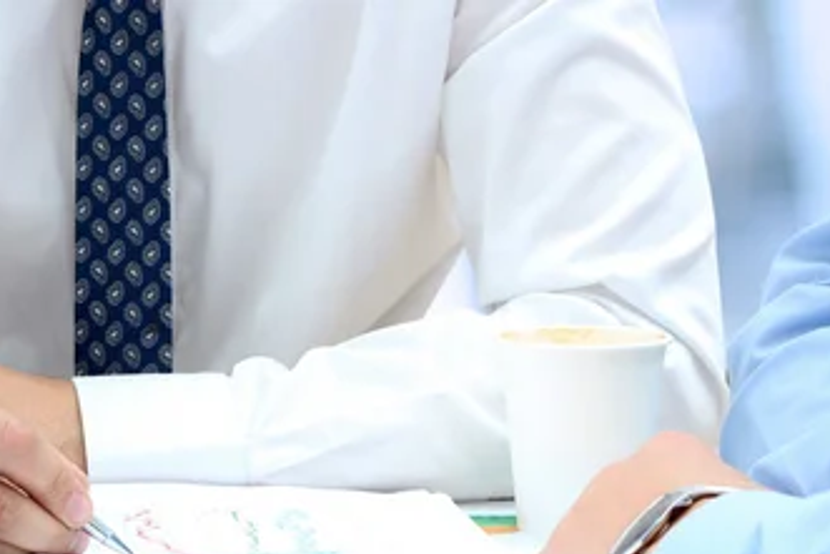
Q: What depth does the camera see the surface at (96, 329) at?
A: Roughly 141 cm.
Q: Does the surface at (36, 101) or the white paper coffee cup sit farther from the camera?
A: The surface at (36, 101).
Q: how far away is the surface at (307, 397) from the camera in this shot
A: Roughly 124 cm.
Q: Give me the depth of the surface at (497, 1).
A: Roughly 139 cm.
